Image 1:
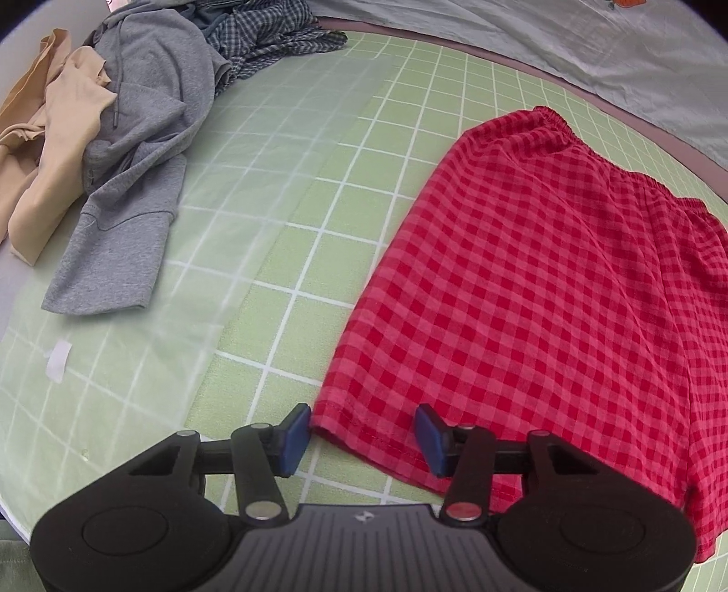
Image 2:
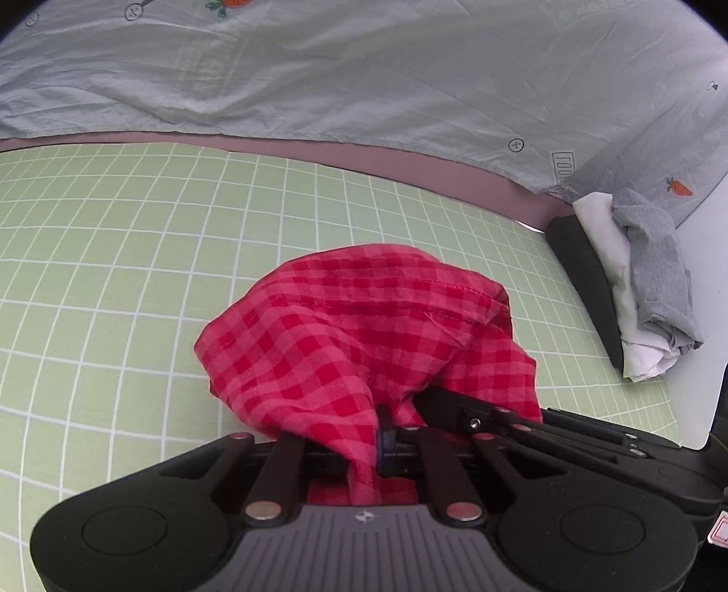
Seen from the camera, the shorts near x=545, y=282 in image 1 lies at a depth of 0.197 m.
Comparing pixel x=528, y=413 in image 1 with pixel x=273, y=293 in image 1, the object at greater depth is pixel x=273, y=293 in image 1.
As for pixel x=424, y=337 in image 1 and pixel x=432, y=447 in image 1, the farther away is pixel x=424, y=337 in image 1.
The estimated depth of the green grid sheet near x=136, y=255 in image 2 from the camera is 0.242 m.
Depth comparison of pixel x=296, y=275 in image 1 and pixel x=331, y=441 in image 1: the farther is pixel x=296, y=275 in image 1.
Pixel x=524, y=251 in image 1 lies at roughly 0.207 m from the camera.
